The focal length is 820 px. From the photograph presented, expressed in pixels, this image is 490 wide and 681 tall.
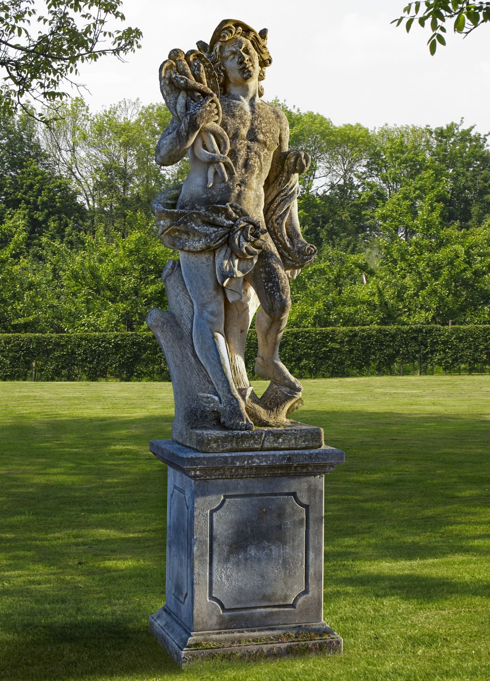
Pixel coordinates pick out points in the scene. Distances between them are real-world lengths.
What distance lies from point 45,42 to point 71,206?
3257 cm

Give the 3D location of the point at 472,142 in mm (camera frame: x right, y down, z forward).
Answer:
(13022, -11375, 46812)

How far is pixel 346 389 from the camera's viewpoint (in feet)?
78.8

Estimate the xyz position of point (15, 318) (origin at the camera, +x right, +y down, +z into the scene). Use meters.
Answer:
(-9.15, -0.87, 32.53)

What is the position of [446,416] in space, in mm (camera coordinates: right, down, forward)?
(4471, 1695, 18109)

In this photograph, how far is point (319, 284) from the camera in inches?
1428

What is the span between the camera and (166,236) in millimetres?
5184

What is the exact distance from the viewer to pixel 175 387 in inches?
214

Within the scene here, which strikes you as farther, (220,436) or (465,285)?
(465,285)

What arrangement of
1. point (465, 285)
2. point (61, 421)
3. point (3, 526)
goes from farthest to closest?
1. point (465, 285)
2. point (61, 421)
3. point (3, 526)

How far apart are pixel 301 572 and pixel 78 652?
4.98 feet

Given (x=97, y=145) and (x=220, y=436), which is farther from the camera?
(x=97, y=145)

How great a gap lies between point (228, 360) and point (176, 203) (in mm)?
1104

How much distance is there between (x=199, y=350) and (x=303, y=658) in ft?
6.52

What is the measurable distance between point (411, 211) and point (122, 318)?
1507 cm

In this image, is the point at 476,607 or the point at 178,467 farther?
the point at 476,607

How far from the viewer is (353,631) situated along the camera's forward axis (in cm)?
555

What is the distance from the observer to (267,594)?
4.97 m

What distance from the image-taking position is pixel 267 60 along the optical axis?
5441 mm

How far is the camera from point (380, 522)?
8.84 meters

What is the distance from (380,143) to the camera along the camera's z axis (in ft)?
162

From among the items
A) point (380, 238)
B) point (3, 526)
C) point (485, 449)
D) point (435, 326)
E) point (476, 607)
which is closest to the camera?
point (476, 607)

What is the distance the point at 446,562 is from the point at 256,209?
3.87 metres
